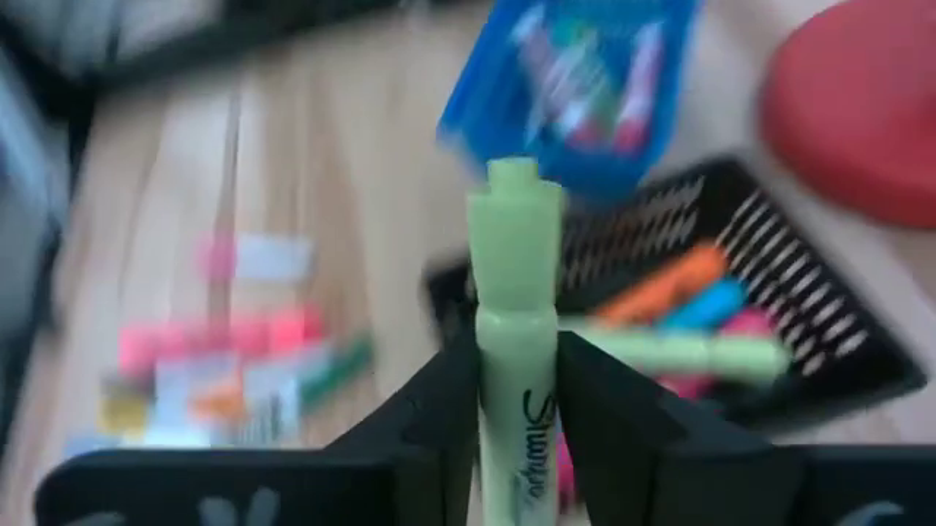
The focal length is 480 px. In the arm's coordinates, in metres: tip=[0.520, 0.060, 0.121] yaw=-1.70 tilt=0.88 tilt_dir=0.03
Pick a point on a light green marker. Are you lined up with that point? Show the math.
Light green marker: pixel (515, 278)
Where the gripper would land if lowered vertically: (516, 345)
Offset right in the image ~ 0.002 m
Offset up in the image ~ 0.005 m
Image right, in the arm's axes = (cos(yaw), sin(yaw)) = (cos(-1.70), sin(-1.70)) = (-0.129, -0.992)
Image up, in the arm's axes = (-sin(yaw), cos(yaw)) = (0.992, -0.129)
Move = offset right * image right + offset up * image up = 0.002 * (-0.129, -0.992) + 0.005 * (0.992, -0.129) = (0.005, -0.003) m
Target = tip + move = (0.520, 0.060) + (0.005, -0.003) = (0.525, 0.057) m
Length of the move = sqrt(0.005**2 + (-0.003)**2) = 0.006 m
Lined up (within 0.02 m)? 0.006 < 0.02, so yes
